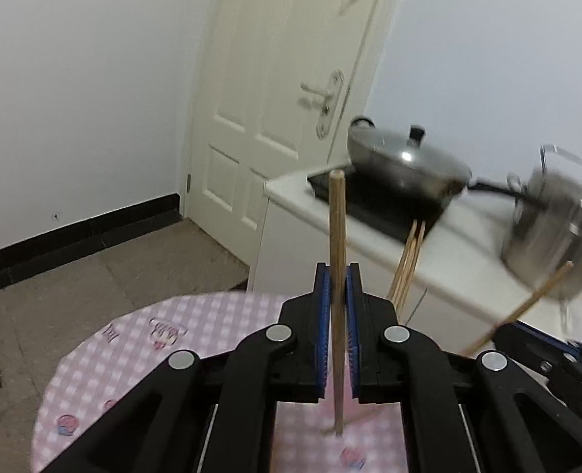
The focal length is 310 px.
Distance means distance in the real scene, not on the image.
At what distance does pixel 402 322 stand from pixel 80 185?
149.4cm

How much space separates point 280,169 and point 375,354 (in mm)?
1239

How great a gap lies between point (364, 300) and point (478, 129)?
90.2 cm

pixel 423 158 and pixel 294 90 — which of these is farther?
pixel 294 90

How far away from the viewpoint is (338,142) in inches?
41.70

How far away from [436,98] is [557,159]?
1.371 feet

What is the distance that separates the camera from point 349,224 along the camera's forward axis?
61.7cm

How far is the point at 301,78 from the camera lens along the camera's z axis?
3.505ft

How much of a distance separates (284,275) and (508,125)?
2.423 ft

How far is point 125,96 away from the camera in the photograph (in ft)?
4.076

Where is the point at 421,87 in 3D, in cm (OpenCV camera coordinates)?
(39.0, -44.9, 81.9)

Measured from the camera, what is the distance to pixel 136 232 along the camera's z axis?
160.1 centimetres

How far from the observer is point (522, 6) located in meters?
0.524

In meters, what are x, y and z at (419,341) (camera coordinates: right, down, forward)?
(0.032, 0.028, 0.073)

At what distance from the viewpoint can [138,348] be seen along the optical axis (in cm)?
36.1

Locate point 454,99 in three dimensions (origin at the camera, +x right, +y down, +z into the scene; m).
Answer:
(0.474, -0.397, 0.772)

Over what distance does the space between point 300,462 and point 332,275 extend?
0.294m

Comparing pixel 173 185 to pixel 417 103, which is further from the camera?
pixel 173 185

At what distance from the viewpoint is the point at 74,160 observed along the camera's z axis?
3.938 ft

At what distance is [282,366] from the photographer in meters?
0.076

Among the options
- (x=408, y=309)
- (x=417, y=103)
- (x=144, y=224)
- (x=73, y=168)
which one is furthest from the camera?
(x=144, y=224)

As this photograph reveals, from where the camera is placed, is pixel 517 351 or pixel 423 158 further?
pixel 423 158

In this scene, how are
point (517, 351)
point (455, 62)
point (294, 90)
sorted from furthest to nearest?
point (294, 90), point (455, 62), point (517, 351)
